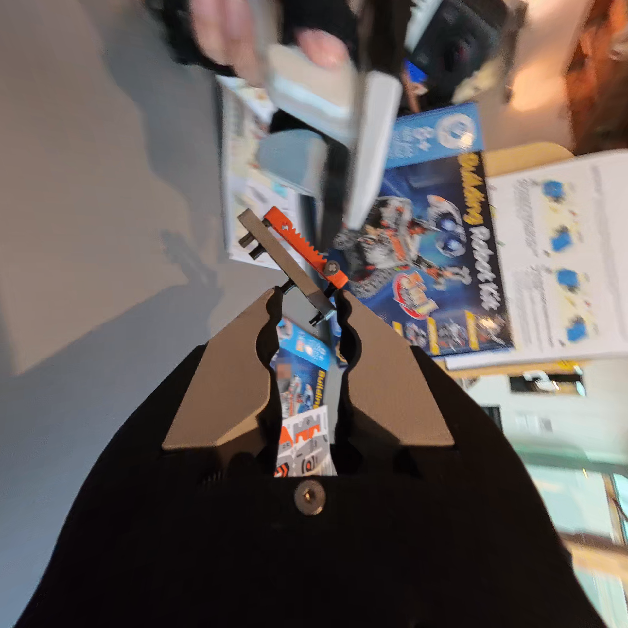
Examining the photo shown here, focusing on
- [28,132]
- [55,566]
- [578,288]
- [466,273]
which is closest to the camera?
[55,566]

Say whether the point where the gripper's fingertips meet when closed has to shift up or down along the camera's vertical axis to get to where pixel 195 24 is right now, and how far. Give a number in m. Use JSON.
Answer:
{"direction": "up", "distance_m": 0.162}

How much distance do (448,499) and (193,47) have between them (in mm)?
312

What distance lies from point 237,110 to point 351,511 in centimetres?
34.5

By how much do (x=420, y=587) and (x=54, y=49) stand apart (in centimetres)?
28.5

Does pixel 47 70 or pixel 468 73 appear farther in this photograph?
pixel 468 73

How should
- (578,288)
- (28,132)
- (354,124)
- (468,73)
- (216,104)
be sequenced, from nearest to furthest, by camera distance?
(354,124) < (28,132) < (468,73) < (216,104) < (578,288)

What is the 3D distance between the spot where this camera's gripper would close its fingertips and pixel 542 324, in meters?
0.406

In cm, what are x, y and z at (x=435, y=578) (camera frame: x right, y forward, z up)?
(1.9, 4.1, -4.1)

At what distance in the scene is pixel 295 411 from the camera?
0.300 m

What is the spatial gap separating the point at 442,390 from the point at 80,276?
0.194 meters

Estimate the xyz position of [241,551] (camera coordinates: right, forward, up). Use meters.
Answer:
(-0.012, 0.044, -0.039)

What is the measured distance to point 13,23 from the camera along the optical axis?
5.58 inches

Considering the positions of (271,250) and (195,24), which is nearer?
(271,250)

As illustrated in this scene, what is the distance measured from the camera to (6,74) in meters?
0.137

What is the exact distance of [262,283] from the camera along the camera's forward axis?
0.284 m

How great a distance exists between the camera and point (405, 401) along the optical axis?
0.073 metres

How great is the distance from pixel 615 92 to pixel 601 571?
5571 millimetres

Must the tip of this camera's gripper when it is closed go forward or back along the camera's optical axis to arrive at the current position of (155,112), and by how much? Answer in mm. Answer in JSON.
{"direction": "forward", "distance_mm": 52}

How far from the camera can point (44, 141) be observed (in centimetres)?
14.7

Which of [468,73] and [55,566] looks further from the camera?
[468,73]

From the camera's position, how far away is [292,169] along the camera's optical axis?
0.163m

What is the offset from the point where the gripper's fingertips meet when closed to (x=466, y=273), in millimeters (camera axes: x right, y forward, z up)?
(193, 179, 38)

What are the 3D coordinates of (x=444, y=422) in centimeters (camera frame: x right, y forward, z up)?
(3.4, 6.8, -2.8)

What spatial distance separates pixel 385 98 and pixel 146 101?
192 mm

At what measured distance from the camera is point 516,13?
13.622 ft

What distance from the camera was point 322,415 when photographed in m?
0.346
